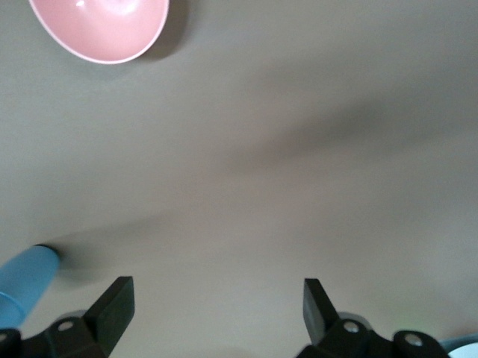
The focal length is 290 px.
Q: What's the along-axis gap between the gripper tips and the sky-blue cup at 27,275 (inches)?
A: The sky-blue cup at 27,275 lies ahead of the gripper tips, along the gripper axis, by 9.1 inches.
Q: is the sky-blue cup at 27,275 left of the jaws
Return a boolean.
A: True
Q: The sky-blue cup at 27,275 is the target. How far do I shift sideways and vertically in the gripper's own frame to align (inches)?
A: The sideways and vertical offset from the gripper's axis to the sky-blue cup at 27,275 is 11.3 inches left and 4.0 inches down.
